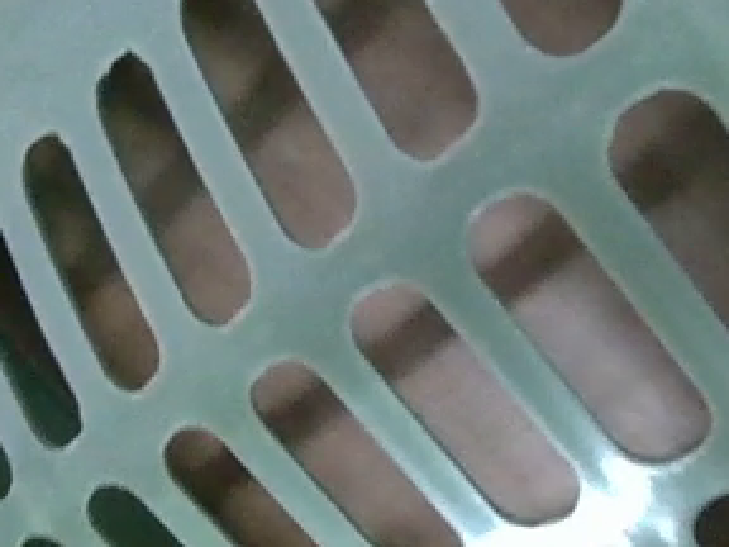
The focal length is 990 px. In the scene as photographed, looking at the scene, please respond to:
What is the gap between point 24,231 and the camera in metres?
0.087

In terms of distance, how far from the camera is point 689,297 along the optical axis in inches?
2.53

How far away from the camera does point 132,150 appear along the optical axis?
0.283ft

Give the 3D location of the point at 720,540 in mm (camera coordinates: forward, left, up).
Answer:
(88, -33, -25)

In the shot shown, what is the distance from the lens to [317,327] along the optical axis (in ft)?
0.247

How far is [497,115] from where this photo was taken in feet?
0.213

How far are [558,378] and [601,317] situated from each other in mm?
20

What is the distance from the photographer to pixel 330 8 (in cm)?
8.4

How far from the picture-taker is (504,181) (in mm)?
66

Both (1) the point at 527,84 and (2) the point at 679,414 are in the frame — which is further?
(2) the point at 679,414

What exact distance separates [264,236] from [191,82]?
1.3cm

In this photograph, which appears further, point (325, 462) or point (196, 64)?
point (325, 462)

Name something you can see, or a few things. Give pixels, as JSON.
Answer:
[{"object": "green scoop", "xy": [474, 355]}]

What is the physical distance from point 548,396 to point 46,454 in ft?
0.157

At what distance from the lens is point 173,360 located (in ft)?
0.269

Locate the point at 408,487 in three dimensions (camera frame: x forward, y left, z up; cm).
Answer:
(10.0, -0.5, -2.2)

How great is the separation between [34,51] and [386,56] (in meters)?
0.029
